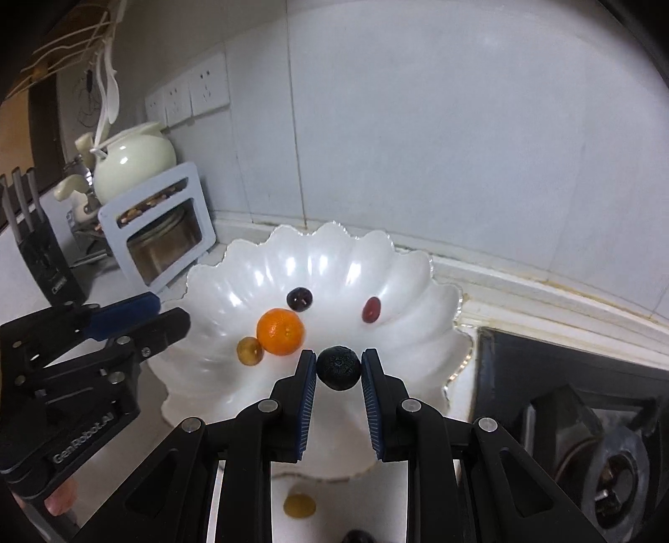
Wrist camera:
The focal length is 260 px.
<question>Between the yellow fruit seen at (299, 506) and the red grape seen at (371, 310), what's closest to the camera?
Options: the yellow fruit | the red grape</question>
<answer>the yellow fruit</answer>
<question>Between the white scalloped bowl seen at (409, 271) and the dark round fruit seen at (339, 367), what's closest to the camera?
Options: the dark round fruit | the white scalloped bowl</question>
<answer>the dark round fruit</answer>
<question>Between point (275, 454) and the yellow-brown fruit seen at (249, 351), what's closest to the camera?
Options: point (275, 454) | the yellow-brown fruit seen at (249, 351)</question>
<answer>point (275, 454)</answer>
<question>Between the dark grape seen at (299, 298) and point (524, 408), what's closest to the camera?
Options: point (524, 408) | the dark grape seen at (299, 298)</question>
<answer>point (524, 408)</answer>
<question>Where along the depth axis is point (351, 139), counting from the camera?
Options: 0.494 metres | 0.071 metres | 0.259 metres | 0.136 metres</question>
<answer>0.259 metres</answer>
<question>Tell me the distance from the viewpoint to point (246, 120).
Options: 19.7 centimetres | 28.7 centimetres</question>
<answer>28.7 centimetres</answer>
